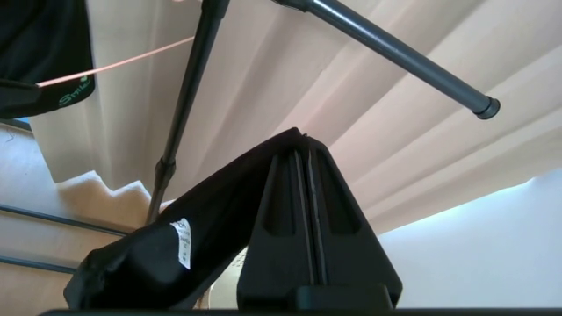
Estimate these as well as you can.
Tell me the distance between the camera and pixel [139, 77]. Approximately 65.8 cm.
How far are pixel [512, 250] and pixel [161, 23] from each other? Approximately 103.3 cm.
How far into the scene is pixel [235, 54], counting from the camera? Approximately 61.5 cm.
Is pixel [161, 23] nearer than 70 cm to the camera or not? Write 1 for yes and 0 for no. 1
What distance separates pixel [543, 47] from the camera? Approximately 50.9 cm.
What depth would a depth sensor at the camera report for pixel [512, 250]? Approximately 76.8 cm.
